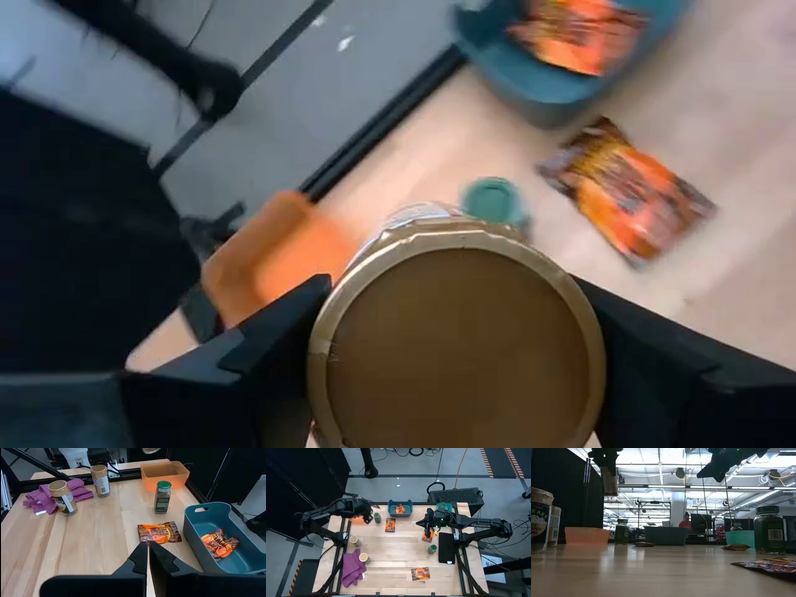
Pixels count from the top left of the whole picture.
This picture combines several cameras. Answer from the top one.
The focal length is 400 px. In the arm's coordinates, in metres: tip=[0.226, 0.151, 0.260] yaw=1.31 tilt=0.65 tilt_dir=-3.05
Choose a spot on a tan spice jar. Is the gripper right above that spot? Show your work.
Tan spice jar: at (456, 330)
Going straight down, the gripper lands at: (438, 298)
Error right in the image ≈ 0.009 m
Error up in the image ≈ -0.009 m
Image right, in the arm's axes = (cos(yaw), sin(yaw)) = (cos(1.31), sin(1.31)) = (0.258, 0.966)
Image up, in the arm's axes = (-sin(yaw), cos(yaw)) = (-0.966, 0.258)
Move = error right × image right + error up × image up = 0.009 × (0.258, 0.966) + (-0.009) × (-0.966, 0.258) = (0.011, 0.006) m
Goal = tip + move = (0.226, 0.151) + (0.011, 0.006) = (0.237, 0.157) m
Distance to move = √(0.011² + 0.006²) = 0.013 m
Lined up (within 0.02 m)? 0.013 < 0.02, so yes
